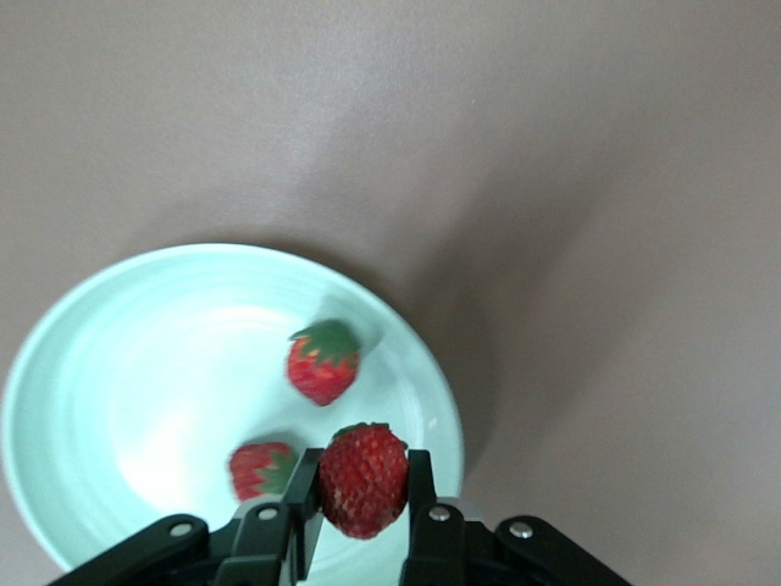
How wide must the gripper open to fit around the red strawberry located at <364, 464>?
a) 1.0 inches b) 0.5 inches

a

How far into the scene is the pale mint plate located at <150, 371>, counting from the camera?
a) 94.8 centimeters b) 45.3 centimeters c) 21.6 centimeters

c

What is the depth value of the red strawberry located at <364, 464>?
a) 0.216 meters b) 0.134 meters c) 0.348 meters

b

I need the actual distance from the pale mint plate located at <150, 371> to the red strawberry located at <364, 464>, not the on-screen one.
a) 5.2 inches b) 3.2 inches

a

